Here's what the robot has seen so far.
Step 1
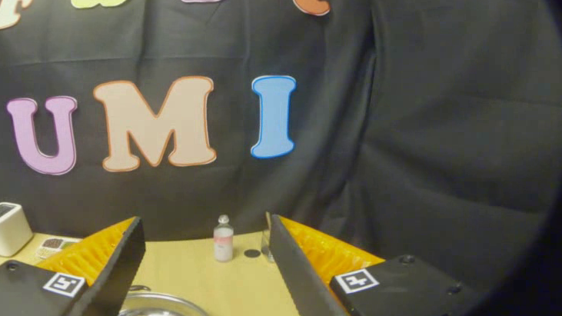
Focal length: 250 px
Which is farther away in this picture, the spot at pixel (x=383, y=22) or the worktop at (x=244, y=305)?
the spot at pixel (x=383, y=22)
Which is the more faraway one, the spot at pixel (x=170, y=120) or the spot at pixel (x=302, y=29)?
the spot at pixel (x=302, y=29)
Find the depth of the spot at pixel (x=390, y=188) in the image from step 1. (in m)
approximately 0.922m
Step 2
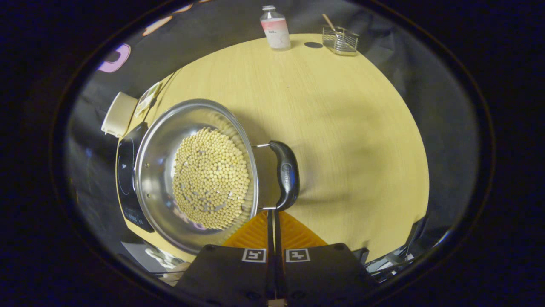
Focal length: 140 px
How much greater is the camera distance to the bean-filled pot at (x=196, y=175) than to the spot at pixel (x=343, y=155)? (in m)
approximately 0.031m
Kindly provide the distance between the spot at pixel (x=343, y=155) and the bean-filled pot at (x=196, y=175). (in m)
approximately 0.250m
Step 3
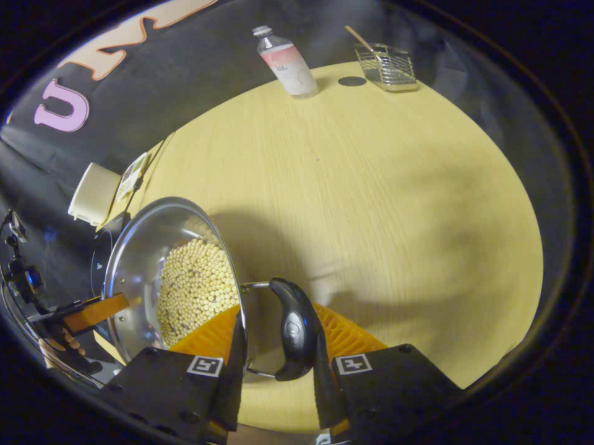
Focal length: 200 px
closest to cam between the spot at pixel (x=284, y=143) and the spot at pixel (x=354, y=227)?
the spot at pixel (x=354, y=227)
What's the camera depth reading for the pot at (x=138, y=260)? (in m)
approximately 0.220m
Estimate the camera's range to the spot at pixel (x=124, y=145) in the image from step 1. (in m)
approximately 0.651m
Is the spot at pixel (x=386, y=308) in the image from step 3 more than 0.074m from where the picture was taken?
yes
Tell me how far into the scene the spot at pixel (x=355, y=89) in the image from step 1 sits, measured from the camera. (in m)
approximately 0.974m
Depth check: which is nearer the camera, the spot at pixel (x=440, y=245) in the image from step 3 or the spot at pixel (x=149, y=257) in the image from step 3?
the spot at pixel (x=440, y=245) in the image from step 3
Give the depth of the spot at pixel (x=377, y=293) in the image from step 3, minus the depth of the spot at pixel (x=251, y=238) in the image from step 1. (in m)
-0.753m
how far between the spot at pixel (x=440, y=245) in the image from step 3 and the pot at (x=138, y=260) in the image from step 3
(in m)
approximately 0.375m
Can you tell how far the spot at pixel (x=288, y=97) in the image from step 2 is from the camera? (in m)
approximately 0.223m
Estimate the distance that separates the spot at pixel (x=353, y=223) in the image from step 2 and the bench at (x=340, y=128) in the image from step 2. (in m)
approximately 0.171m
